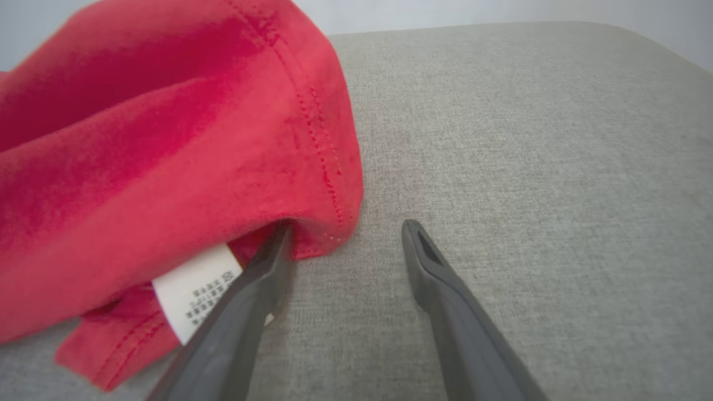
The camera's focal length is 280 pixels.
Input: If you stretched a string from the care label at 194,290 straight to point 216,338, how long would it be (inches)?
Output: 1.1 inches.
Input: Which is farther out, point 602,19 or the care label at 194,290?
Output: Point 602,19.
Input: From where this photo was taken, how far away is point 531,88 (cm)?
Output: 16.2 centimeters.
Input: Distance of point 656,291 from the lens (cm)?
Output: 8.5 centimeters.
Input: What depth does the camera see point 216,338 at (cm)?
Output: 6.3 centimeters.
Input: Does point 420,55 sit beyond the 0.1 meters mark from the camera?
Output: Yes.
